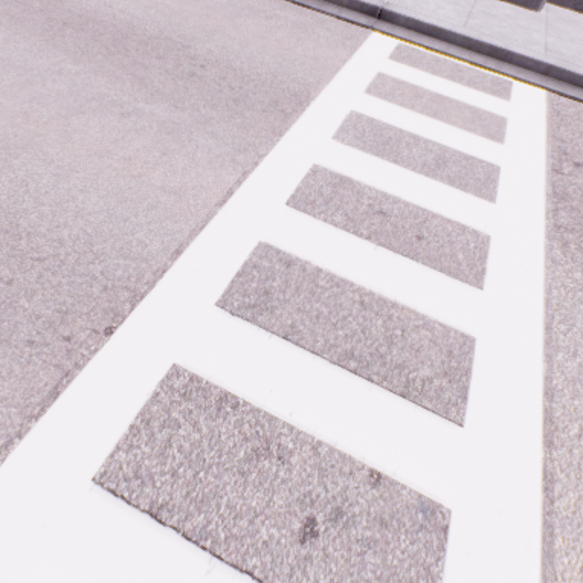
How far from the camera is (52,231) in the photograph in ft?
12.0

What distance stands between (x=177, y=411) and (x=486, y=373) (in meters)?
2.26

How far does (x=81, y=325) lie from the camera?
3.20 metres

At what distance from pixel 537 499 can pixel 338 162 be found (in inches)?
135

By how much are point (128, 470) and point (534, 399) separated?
9.29ft

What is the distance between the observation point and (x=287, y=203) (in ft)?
14.9

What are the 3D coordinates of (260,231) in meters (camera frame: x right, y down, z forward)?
(-0.29, -0.54, 4.21)

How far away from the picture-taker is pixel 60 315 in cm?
321

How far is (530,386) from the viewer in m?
3.82

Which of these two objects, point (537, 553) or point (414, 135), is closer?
point (537, 553)

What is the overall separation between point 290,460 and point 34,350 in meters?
1.74

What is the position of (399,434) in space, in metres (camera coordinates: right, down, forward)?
(0.66, 0.89, 3.30)

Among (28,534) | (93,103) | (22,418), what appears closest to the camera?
(28,534)

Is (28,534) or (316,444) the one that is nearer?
(28,534)

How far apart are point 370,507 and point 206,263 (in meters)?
2.03

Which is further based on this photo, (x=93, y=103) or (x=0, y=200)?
(x=93, y=103)

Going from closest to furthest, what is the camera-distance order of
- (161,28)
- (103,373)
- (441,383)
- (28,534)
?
(28,534) < (103,373) < (441,383) < (161,28)

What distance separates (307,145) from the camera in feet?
17.2

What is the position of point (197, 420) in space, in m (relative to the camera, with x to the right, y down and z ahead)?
(-0.59, 0.77, 3.00)

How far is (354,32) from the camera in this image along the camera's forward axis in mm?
7769

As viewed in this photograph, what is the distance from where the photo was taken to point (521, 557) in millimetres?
3000

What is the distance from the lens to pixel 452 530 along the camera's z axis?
2994 mm

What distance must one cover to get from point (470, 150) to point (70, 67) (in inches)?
190
